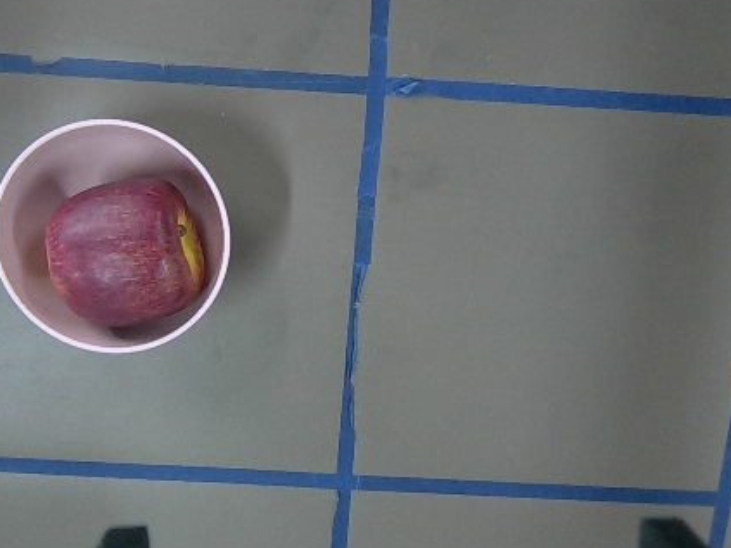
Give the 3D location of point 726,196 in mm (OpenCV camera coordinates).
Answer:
(206, -45, 467)

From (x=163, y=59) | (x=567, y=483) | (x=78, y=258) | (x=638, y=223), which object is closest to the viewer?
(x=78, y=258)

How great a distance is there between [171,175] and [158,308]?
7.7 centimetres

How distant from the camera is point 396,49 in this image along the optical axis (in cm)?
43.7

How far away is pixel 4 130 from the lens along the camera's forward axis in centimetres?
43.5

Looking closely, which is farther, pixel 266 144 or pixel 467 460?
pixel 467 460

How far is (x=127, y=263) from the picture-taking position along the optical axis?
39.8 centimetres

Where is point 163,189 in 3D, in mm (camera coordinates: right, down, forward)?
(-105, -44, 411)

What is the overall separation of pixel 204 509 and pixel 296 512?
0.184 ft

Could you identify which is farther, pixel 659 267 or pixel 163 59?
pixel 659 267

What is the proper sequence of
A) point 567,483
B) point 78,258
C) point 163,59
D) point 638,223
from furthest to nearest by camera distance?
point 567,483, point 638,223, point 163,59, point 78,258

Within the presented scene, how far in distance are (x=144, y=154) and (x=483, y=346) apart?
223 mm

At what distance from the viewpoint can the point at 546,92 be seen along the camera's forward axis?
44.7cm

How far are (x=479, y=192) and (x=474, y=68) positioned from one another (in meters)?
0.069

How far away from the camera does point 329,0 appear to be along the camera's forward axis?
0.429 metres

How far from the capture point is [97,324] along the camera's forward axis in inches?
16.67

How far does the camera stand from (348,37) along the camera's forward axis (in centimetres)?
43.4

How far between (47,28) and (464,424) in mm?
328

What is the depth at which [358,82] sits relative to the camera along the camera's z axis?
0.440 m

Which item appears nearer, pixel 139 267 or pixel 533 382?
pixel 139 267

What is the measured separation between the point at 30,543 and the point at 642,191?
0.422 m

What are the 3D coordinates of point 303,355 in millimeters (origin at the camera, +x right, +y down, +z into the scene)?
(-37, 48, 474)

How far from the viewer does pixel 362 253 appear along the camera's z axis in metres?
0.461
